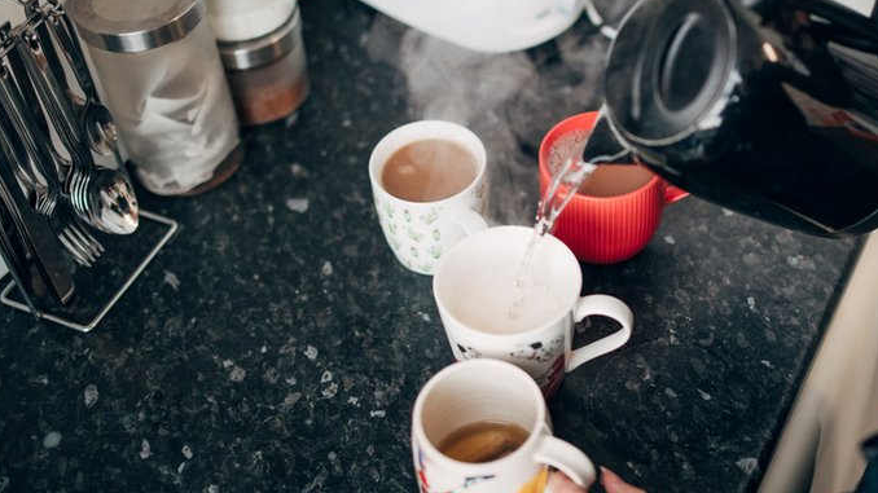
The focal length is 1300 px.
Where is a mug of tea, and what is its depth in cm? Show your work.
Pixel: (522, 304)
Endpoints: (439, 265), (615, 348)
Apparent size = sqrt((615 - 439)^2 + (348 - 265)^2) = 195 px
Physical size ≈ 13.0 cm
Distance = focal length * physical size / apparent size = 1300 * 13.0 / 195 = 86.7 cm
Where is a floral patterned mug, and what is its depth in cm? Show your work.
Pixel: (427, 218)
Endpoints: (422, 272), (434, 120)
Apparent size = sqrt((434 - 422)^2 + (272 - 120)^2) = 152 px
Physical size ≈ 10.5 cm
Distance = focal length * physical size / apparent size = 1300 * 10.5 / 152 = 89.8 cm
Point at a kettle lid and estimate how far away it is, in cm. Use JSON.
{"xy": [671, 61], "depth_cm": 71.4}
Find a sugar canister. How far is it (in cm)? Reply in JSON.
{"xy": [159, 71], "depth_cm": 91.8}
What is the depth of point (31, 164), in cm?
86.0
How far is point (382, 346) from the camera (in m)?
0.904
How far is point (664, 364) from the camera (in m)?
0.894
